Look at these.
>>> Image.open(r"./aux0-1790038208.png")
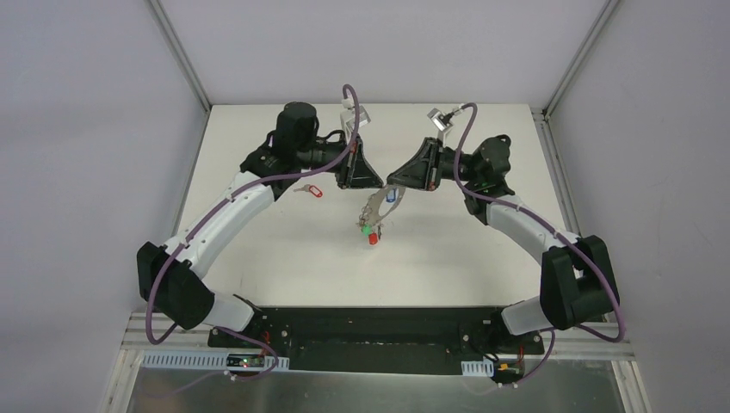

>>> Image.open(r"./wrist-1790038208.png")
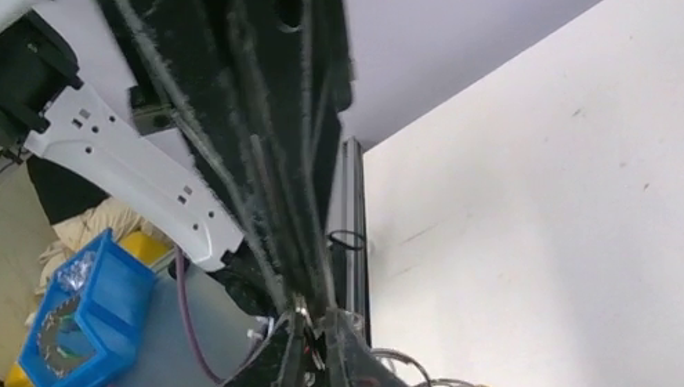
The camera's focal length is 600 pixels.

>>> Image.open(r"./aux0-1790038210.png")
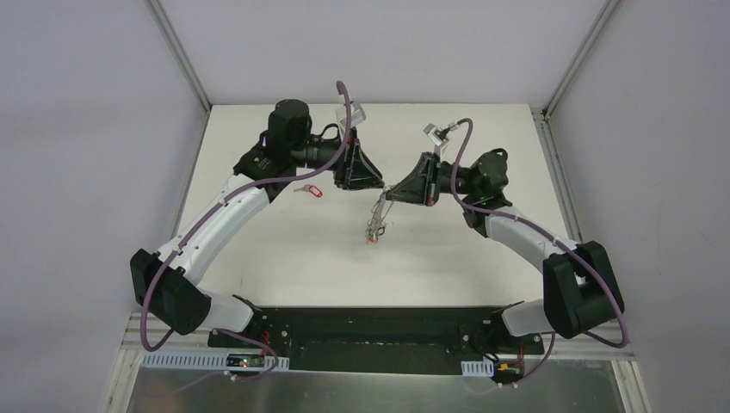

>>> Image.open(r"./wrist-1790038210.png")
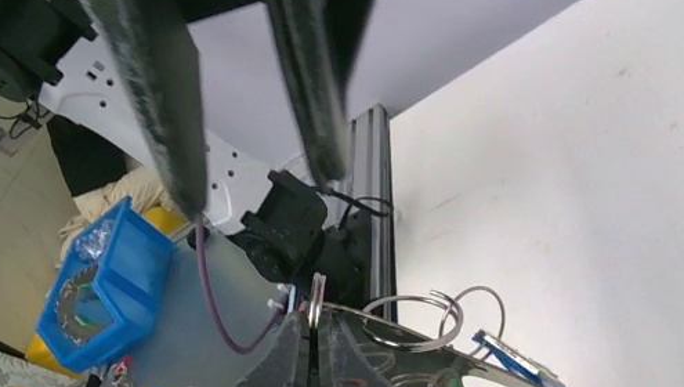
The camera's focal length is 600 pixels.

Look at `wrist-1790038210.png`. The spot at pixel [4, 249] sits one hundred three inches from the camera.
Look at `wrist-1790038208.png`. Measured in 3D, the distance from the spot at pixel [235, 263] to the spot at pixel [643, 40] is eighteen inches.
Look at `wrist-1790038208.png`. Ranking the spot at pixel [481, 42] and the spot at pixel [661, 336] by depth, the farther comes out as the spot at pixel [481, 42].
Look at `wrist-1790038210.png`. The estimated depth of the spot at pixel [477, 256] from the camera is twenty-one inches.
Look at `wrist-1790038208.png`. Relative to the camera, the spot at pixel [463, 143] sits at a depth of twenty-seven inches.
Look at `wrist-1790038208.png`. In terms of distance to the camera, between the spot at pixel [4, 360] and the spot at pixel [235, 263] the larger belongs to the spot at pixel [4, 360].
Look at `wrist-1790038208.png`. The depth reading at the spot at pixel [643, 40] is twenty-four inches.
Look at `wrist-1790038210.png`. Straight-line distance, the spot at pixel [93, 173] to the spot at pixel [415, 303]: ninety-eight inches.
